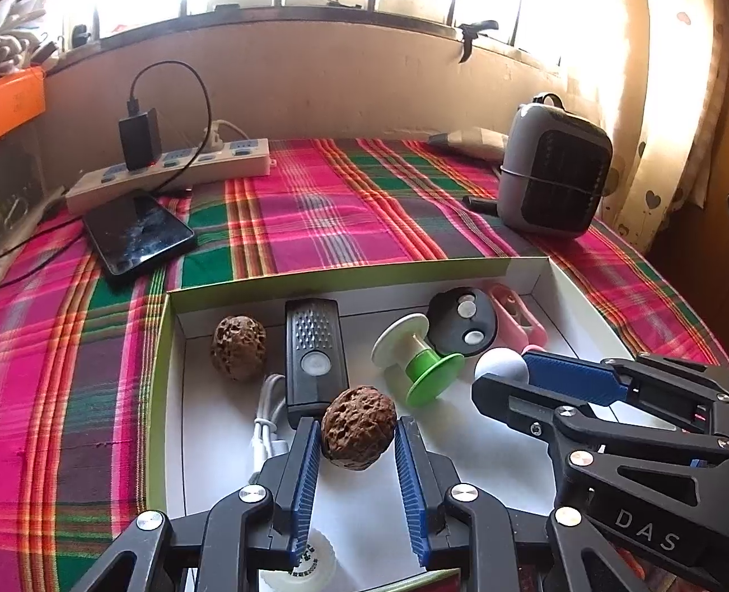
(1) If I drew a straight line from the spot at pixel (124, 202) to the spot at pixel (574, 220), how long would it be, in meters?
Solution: 0.457
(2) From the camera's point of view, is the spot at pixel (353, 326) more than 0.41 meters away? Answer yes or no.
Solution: No.
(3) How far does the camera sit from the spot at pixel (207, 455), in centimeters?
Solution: 12.7
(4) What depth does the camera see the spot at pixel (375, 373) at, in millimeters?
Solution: 171
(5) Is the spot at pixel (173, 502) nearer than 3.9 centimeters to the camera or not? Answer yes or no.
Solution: No.
